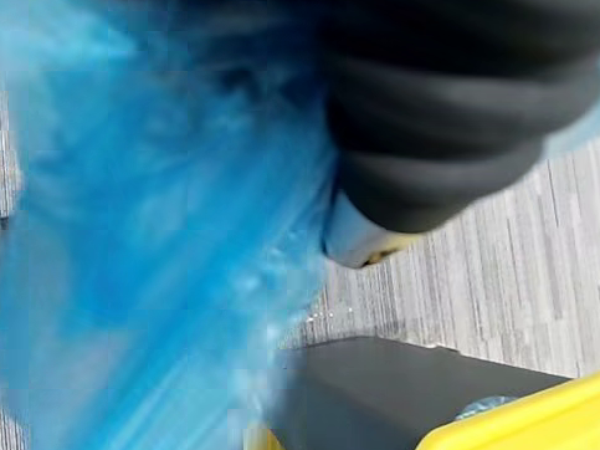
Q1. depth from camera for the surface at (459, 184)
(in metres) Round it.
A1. 0.05 metres.

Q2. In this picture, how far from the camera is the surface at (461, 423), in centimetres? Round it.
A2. 27 centimetres.

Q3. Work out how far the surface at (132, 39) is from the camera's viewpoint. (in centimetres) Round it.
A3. 8 centimetres.

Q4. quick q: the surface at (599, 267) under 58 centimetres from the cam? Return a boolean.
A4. False

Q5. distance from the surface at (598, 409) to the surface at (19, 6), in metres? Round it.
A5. 0.42 metres.

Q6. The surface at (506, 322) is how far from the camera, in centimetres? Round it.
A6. 90 centimetres.

